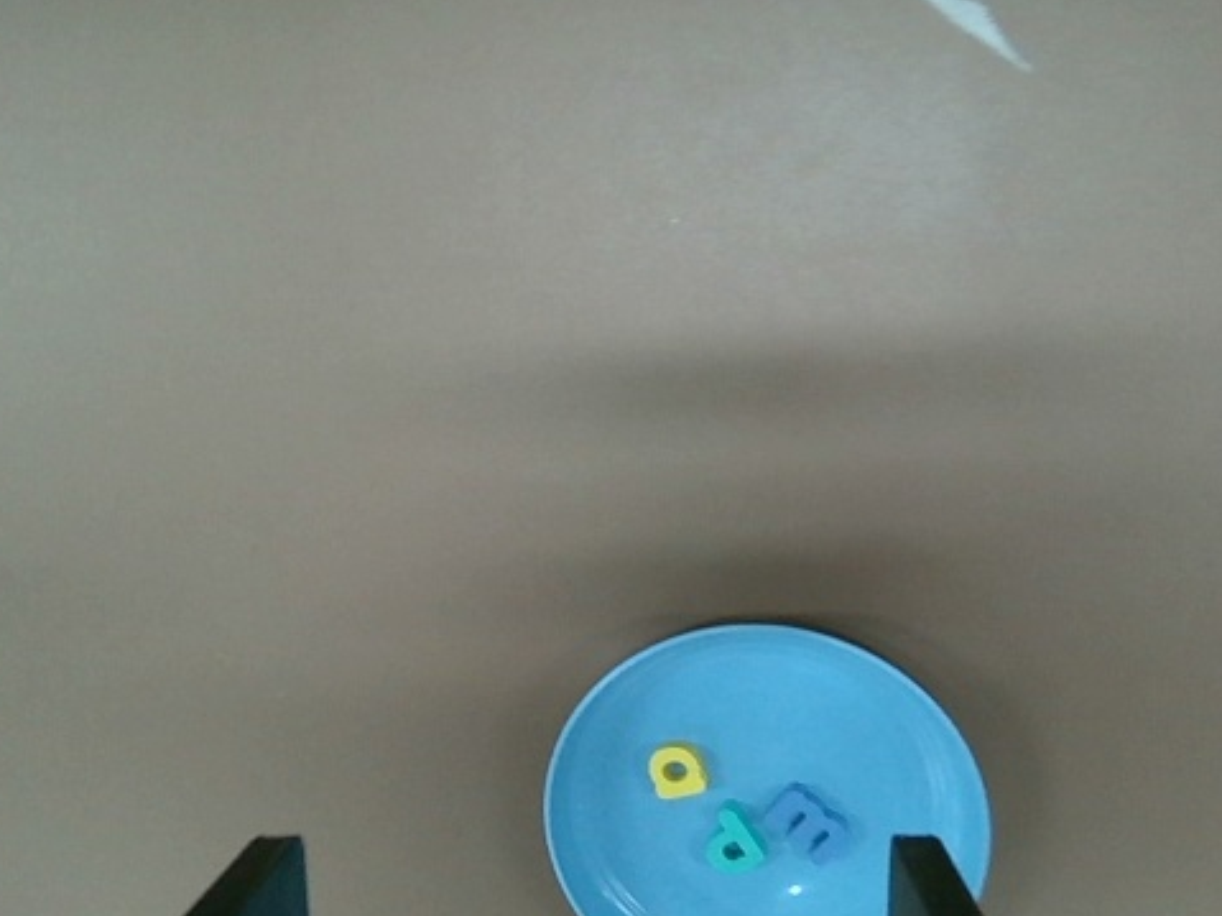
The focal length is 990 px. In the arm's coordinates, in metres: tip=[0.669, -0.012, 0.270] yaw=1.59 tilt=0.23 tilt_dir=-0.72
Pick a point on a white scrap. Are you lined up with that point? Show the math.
White scrap: pixel (968, 16)
Spot straight below the gripper: (738, 464)
Gap right in the picture ≈ 0.087 m
Gap up in the picture ≈ 0.175 m
Picture right, in the arm's axes = (cos(yaw), sin(yaw)) = (cos(1.59), sin(1.59)) = (-0.019, 1.000)
Picture up, in the arm's axes = (-sin(yaw), cos(yaw)) = (-1.000, -0.019)
Move = gap right × picture right + gap up × picture up = 0.087 × (-0.019, 1.000) + 0.175 × (-1.000, -0.019) = (-0.177, 0.084) m
New position = tip + move = (0.669, -0.012) + (-0.177, 0.084) = (0.492, 0.072) m
Length of the move = √((-0.177)² + 0.084²) = 0.196 m
Lined up (within 0.02 m)? 0.196 ≥ 0.02, so no
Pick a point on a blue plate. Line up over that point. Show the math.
Blue plate: pixel (861, 718)
Spot straight below the gripper: (738, 464)
Gap right in the picture ≈ 0.055 m
Gap up in the picture ≈ -0.113 m
Picture right, in the arm's axes = (cos(yaw), sin(yaw)) = (cos(1.59), sin(1.59)) = (-0.019, 1.000)
Picture up, in the arm's axes = (-sin(yaw), cos(yaw)) = (-1.000, -0.019)
Move = gap right × picture right + gap up × picture up = 0.055 × (-0.019, 1.000) + (-0.113) × (-1.000, -0.019) = (0.112, 0.057) m
New position = tip + move = (0.669, -0.012) + (0.112, 0.057) = (0.781, 0.045) m
Length of the move = √(0.112² + 0.057²) = 0.126 m
Lined up already (within 0.02 m)? 0.126 ≥ 0.02, so no
